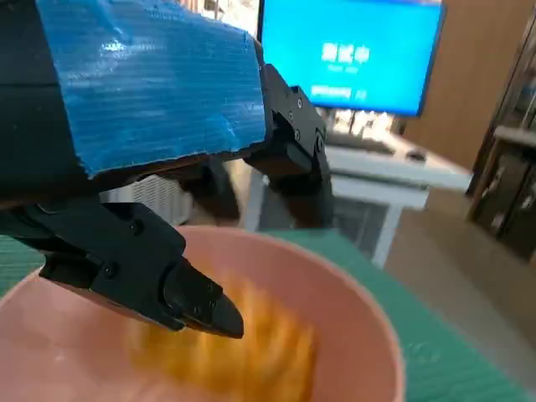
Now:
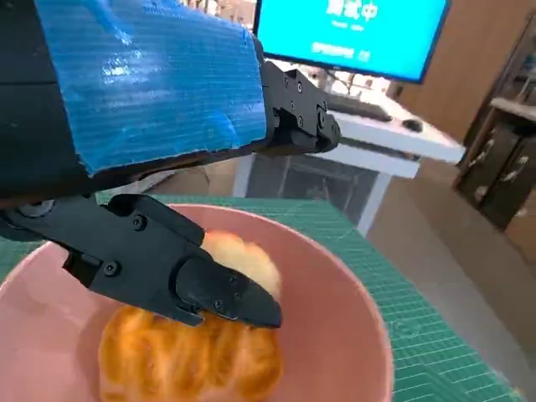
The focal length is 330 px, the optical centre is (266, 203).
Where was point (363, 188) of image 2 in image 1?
[375, 225]
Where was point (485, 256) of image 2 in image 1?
[511, 288]
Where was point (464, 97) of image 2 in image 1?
[467, 130]
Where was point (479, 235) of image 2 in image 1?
[501, 267]
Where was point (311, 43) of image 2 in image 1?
[309, 86]
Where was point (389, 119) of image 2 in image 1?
[392, 152]
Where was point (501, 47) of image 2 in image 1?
[496, 81]
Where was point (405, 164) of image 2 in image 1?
[413, 194]
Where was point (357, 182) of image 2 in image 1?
[367, 218]
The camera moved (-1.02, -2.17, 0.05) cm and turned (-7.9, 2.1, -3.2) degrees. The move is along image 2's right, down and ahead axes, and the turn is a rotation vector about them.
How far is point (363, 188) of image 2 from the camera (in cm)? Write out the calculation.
Same point in image 1: (375, 225)
Lens distortion: small
With the camera's turn undone = (375, 225) rotated by (7.9, -2.1, 3.2) degrees = (362, 185)
Shift in y = 185 - 188 = -3 px, too small to triangulate
Depth by eye ≈ 139.9 cm
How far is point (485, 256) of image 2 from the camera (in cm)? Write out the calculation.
Same point in image 1: (511, 288)
Lens distortion: small
With the camera's turn undone = (511, 288) rotated by (7.9, -2.1, 3.2) degrees = (483, 252)
Shift in y = 252 - 256 = -4 px, too small to triangulate
Depth by eye ≈ 205.4 cm
